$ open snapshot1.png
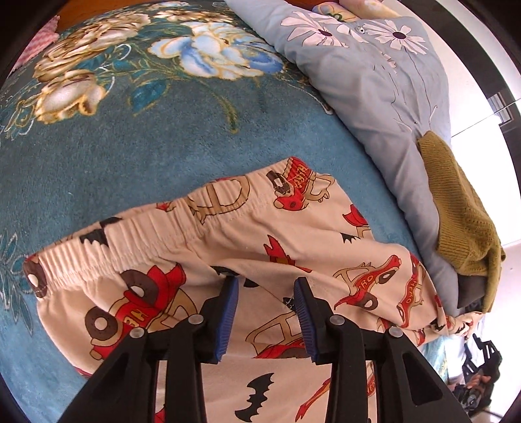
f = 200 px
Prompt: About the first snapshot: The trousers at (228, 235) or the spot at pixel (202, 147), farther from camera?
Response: The spot at pixel (202, 147)

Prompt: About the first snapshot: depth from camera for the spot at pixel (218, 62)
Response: 177 mm

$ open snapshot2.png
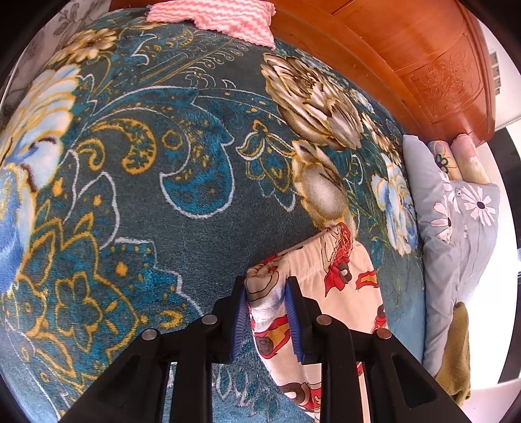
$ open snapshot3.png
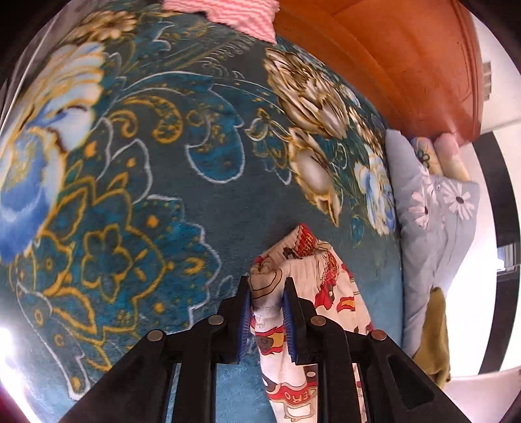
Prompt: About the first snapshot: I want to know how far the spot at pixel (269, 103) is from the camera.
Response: 186 mm

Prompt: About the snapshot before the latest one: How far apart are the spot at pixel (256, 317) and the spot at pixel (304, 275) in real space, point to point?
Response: 43 mm

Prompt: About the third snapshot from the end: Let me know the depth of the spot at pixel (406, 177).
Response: 206 mm

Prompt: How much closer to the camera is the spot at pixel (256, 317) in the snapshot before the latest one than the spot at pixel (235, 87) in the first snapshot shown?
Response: 63 mm

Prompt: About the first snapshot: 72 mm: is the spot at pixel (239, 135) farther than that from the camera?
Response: Yes

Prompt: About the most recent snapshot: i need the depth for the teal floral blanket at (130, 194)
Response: 107 mm

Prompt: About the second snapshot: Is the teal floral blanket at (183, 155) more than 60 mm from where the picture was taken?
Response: Yes

